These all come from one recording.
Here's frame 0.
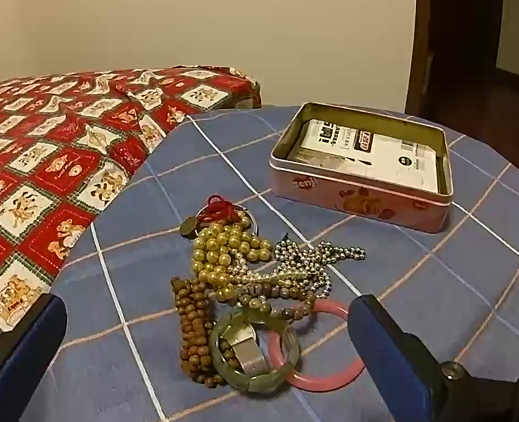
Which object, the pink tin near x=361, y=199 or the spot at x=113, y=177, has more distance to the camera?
spot at x=113, y=177
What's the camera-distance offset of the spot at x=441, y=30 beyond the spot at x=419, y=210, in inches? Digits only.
77.5
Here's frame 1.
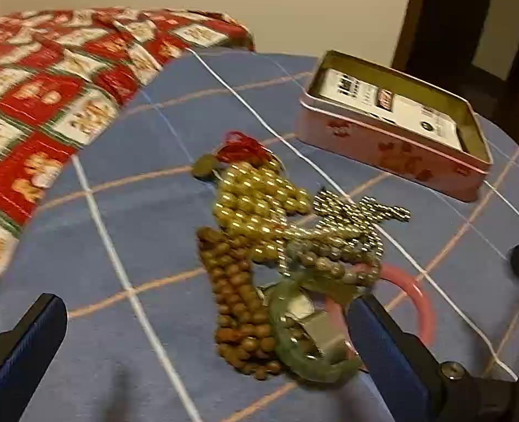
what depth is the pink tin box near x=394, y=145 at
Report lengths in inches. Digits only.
11.0
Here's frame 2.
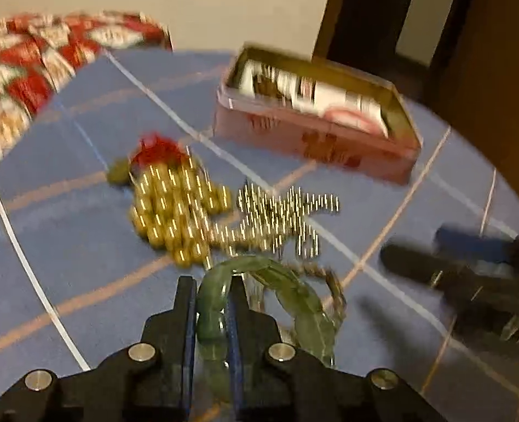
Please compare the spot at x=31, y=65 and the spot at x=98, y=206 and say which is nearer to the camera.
spot at x=98, y=206
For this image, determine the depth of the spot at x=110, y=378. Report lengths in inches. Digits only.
2.5
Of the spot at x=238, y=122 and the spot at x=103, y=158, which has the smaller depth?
spot at x=103, y=158
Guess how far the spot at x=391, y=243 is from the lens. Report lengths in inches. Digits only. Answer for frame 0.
12.3
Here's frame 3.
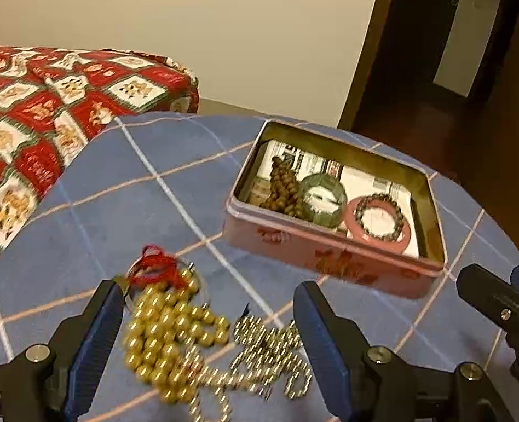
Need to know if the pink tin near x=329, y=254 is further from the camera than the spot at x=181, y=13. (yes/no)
No.
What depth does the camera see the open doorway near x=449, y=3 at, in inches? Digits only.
85.2
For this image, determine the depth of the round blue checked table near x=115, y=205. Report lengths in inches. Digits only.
11.0
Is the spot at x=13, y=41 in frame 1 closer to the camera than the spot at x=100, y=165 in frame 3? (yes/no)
No.
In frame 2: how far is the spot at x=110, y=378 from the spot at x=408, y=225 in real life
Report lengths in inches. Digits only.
10.5
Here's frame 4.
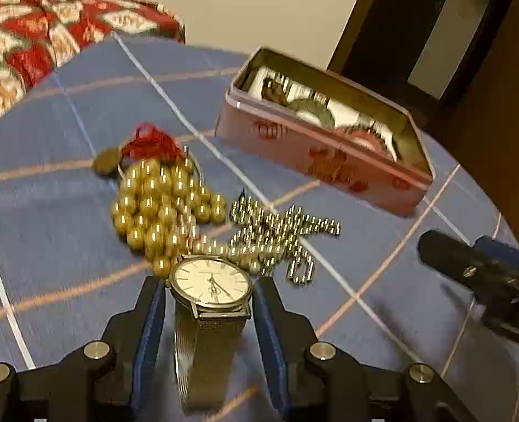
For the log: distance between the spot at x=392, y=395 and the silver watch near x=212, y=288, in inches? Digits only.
2.8
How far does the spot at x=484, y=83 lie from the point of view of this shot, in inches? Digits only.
53.7
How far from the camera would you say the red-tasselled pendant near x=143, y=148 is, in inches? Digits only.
8.5
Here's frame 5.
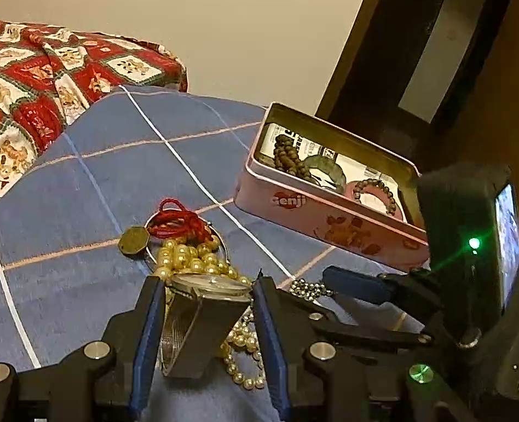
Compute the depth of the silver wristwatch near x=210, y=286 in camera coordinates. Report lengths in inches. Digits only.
4.7
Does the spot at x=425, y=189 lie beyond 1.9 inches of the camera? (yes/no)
Yes.
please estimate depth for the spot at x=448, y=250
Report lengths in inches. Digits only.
4.1
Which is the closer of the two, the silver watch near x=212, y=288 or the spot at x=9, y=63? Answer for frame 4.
silver watch near x=212, y=288
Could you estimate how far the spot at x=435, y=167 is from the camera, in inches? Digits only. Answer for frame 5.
69.7
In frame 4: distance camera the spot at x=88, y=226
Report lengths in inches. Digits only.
6.8
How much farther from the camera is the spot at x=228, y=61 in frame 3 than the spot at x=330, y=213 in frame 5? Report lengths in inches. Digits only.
42.7
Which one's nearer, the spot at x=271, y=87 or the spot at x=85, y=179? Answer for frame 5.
spot at x=85, y=179
